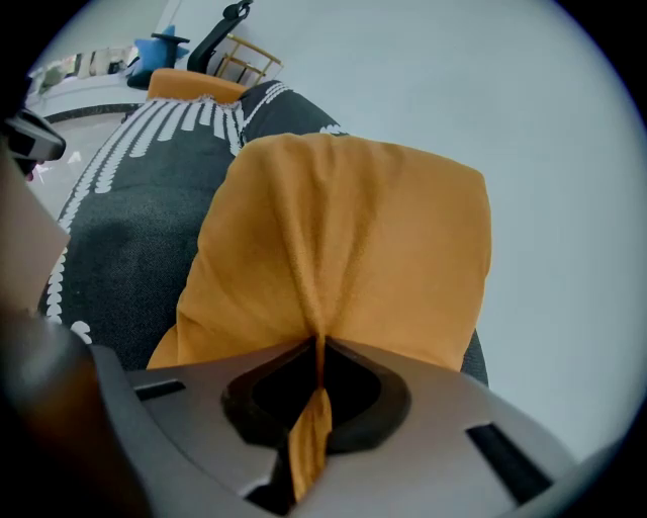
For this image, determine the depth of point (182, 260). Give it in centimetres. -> Approx. 20.6 cm.
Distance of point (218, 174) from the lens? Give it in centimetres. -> Approx. 34.6 cm.
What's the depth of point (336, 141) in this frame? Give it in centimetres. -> Approx. 14.3 cm.
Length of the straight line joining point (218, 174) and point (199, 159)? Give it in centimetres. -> Approx. 8.5 cm.
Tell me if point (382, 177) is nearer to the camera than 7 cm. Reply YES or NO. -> NO.
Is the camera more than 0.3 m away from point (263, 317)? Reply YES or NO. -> NO.
